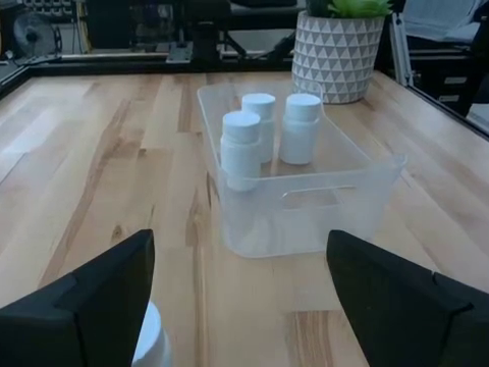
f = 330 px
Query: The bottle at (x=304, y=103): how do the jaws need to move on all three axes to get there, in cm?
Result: right: 8.7 centimetres; up: 1.9 centimetres; forward: 26.7 centimetres
